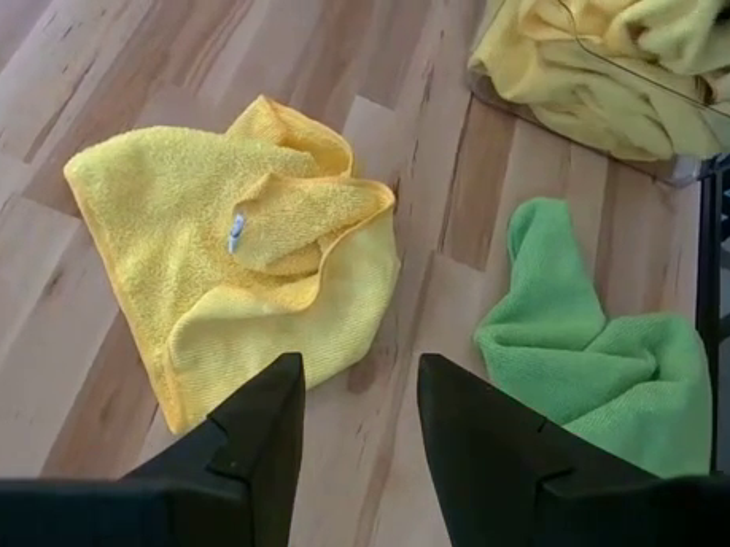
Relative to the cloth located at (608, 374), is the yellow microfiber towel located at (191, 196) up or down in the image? up
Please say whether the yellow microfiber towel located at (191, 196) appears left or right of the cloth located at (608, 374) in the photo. left
